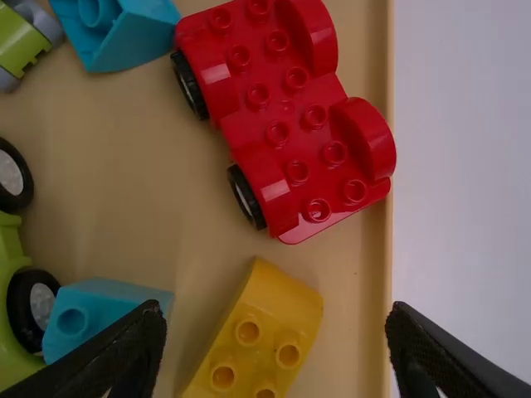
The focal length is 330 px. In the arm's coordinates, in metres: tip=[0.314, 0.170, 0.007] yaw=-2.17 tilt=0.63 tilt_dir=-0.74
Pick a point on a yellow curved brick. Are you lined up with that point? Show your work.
Yellow curved brick: pixel (261, 332)
Going straight down, the gripper lands at: (267, 308)
Gap right in the image ≈ -0.002 m
Gap up in the image ≈ -0.008 m
Image right, in the arm's axes = (cos(yaw), sin(yaw)) = (cos(-2.17), sin(-2.17)) = (-0.564, -0.826)
Image up, in the arm's axes = (-sin(yaw), cos(yaw)) = (0.826, -0.564)
Move = gap right · image right + gap up · image up = -0.002 · (-0.564, -0.826) + (-0.008) · (0.826, -0.564) = (-0.005, 0.006) m
New position = tip + move = (0.314, 0.170) + (-0.005, 0.006) = (0.309, 0.176) m
Distance to move = √((-0.005)² + 0.006²) = 0.008 m
Lined up (within 0.02 m)? 0.008 < 0.02, so yes
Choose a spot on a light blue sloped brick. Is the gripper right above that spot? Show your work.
Light blue sloped brick: pixel (104, 315)
Going straight down, the gripper lands at: (267, 308)
Gap right in the image ≈ -0.051 m
Gap up in the image ≈ 0.000 m
Image right, in the arm's axes = (cos(yaw), sin(yaw)) = (cos(-2.17), sin(-2.17)) = (-0.564, -0.826)
Image up, in the arm's axes = (-sin(yaw), cos(yaw)) = (0.826, -0.564)
Move = gap right · image right + gap up · image up = -0.051 · (-0.564, -0.826) + 0.000 · (0.826, -0.564) = (0.029, 0.042) m
New position = tip + move = (0.314, 0.170) + (0.029, 0.042) = (0.343, 0.212) m
Distance to move = √(0.029² + 0.042²) = 0.051 m
Lined up (within 0.02 m)? 0.051 ≥ 0.02, so no
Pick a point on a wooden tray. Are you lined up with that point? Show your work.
Wooden tray: pixel (382, 249)
Going straight down, the gripper lands at: (267, 308)
Gap right in the image ≈ 0.052 m
Gap up in the image ≈ 0.021 m
Image right, in the arm's axes = (cos(yaw), sin(yaw)) = (cos(-2.17), sin(-2.17)) = (-0.564, -0.826)
Image up, in the arm's axes = (-sin(yaw), cos(yaw)) = (0.826, -0.564)
Move = gap right · image right + gap up · image up = 0.052 · (-0.564, -0.826) + 0.021 · (0.826, -0.564) = (-0.012, -0.055) m
New position = tip + move = (0.314, 0.170) + (-0.012, -0.055) = (0.302, 0.115) m
Distance to move = √((-0.012)² + (-0.055)²) = 0.056 m
Lined up (within 0.02 m)? 0.056 ≥ 0.02, so no
